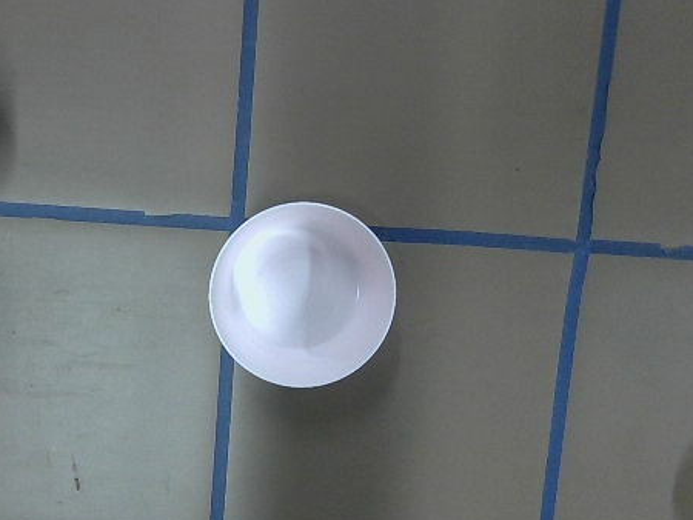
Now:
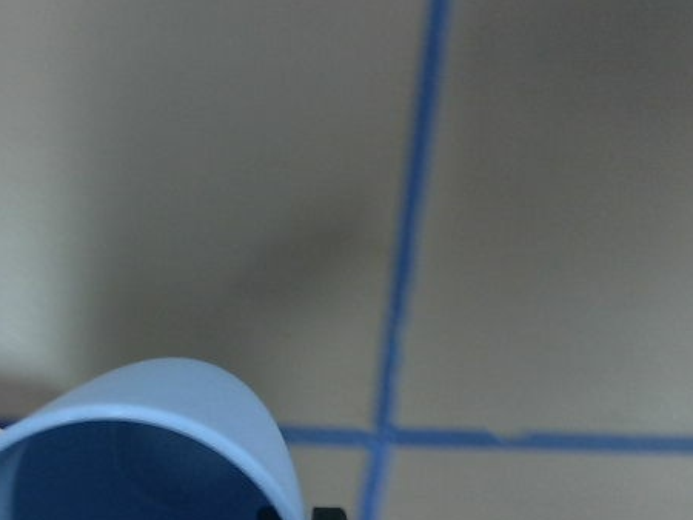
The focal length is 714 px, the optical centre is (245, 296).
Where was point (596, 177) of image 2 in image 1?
[684, 31]
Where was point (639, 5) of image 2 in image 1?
out of view
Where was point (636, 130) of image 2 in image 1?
out of view
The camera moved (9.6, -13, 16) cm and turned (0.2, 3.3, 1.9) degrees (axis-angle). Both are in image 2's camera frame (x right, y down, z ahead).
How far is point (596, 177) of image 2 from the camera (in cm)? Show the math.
In image 1: (684, 31)
Lens distortion: small
Corrected for the turn = (684, 31) rotated by (-0.2, -3.3, -1.9) degrees = (620, 29)
Shift in y = 29 - 177 = -148 px
Pixels from centre = 29 - 296 = -267 px
Depth = (focal length * move down - pixels from centre * move ahead) / shift = (714 * (-13) - (-267) * 16) / (-148) = (-9282 - (-4272)) / (-148) = -5010 / (-148) = 33.9 cm
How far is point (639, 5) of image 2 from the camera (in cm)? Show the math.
In image 1: out of view, so can't triangulate
Estimated depth ≈ 32.6 cm
